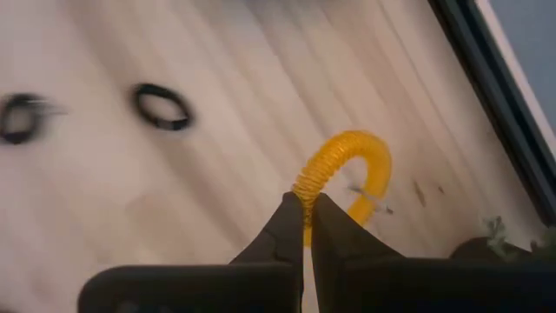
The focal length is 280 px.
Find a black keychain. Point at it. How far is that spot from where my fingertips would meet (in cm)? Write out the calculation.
Where the fingertips would meet: at (302, 206), depth ≈ 10.9 cm
Black keychain: at (145, 89), depth ≈ 26.5 cm
Forward = object depth - fingertip depth = 26.5 - 10.9 = 15.6 cm
Right of the fingertips ≈ -13.3 cm
Down from the fingertips ≈ -8.3 cm
Distance = √(forward² + right² + down²) = √(15.6² + (-13.3)² + (-8.3)²) = 22.1 cm
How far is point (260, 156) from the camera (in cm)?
27.0
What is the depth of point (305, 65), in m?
0.255
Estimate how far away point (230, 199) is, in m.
0.278
